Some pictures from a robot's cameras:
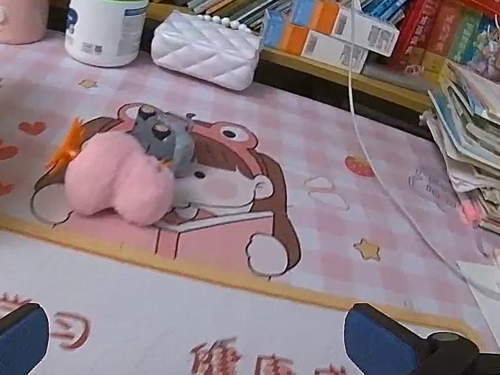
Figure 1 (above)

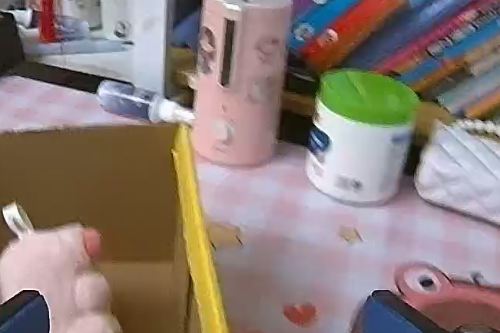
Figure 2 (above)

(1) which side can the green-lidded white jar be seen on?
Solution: Right
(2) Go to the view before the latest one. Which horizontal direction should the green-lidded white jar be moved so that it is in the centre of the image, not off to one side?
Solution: Right
